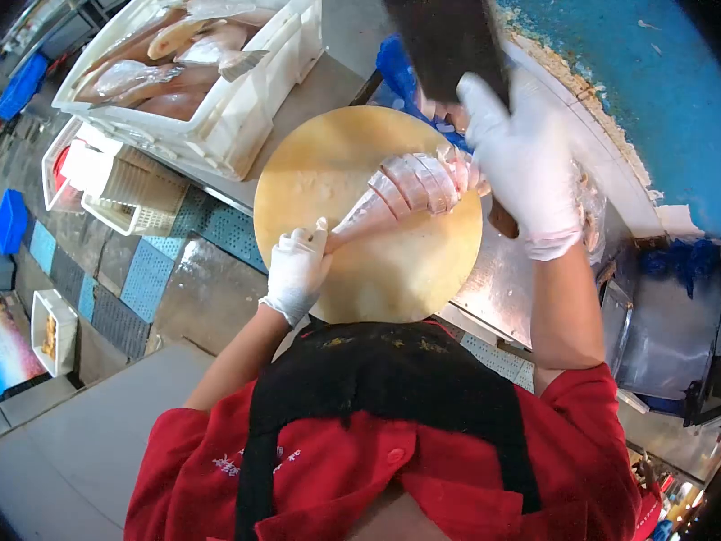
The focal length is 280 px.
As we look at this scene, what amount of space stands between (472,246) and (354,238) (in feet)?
0.740

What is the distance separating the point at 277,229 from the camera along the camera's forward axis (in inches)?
17.27

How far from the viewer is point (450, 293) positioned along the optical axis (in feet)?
1.575

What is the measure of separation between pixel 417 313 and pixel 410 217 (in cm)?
16.2

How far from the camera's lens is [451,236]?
1.579 ft

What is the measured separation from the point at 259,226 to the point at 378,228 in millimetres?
196

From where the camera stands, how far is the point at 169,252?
3.869 ft

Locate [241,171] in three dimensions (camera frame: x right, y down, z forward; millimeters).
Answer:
(-211, -177, 440)

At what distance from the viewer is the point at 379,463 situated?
0.464ft

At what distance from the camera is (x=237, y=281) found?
1.266 m

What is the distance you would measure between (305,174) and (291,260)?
0.537 ft

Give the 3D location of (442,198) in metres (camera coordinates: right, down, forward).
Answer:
(0.136, -0.118, 0.432)

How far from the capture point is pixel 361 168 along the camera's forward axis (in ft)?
1.487

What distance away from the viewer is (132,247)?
1163 mm

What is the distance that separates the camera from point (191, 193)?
46.13 inches

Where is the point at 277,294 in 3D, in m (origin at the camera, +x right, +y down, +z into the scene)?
(-0.110, 0.031, 0.357)
